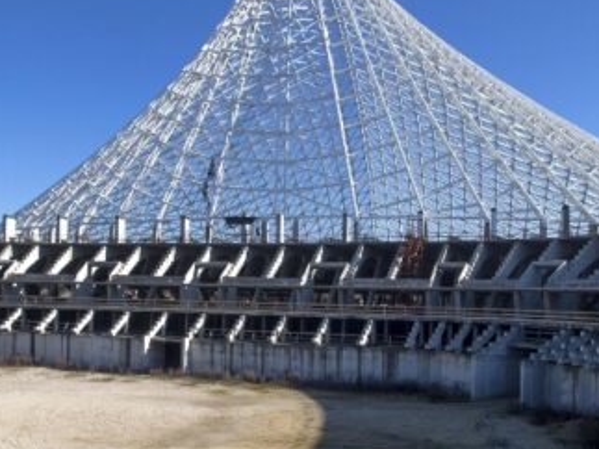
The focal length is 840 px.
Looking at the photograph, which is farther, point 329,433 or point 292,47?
point 292,47

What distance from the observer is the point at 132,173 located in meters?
68.3

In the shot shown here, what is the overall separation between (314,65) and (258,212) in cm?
1347

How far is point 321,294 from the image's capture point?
175 feet

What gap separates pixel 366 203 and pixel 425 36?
16586mm

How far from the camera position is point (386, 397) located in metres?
40.1

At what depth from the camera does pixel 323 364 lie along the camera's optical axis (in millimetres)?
44598

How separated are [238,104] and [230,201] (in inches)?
362

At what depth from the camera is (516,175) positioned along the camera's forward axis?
5711 cm

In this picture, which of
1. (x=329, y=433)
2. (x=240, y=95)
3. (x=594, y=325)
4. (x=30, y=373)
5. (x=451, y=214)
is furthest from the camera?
(x=240, y=95)

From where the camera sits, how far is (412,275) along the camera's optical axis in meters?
50.2

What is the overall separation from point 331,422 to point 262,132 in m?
36.6

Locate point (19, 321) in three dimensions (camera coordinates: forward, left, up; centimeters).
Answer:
(5643, 1916, -665)

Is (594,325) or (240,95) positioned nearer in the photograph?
(594,325)

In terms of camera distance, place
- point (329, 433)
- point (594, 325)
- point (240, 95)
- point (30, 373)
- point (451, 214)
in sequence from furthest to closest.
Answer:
point (240, 95) → point (451, 214) → point (30, 373) → point (594, 325) → point (329, 433)

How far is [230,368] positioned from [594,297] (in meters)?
20.0

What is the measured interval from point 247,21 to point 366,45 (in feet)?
41.9

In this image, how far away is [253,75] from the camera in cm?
6945

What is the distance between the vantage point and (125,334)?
169 feet

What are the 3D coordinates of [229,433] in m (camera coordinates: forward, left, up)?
(29.24, 2.49, -7.37)

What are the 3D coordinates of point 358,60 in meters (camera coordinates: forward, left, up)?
(65.60, -4.53, 12.60)

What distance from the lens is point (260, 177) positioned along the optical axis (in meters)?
64.2

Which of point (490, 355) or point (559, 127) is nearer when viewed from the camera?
point (490, 355)
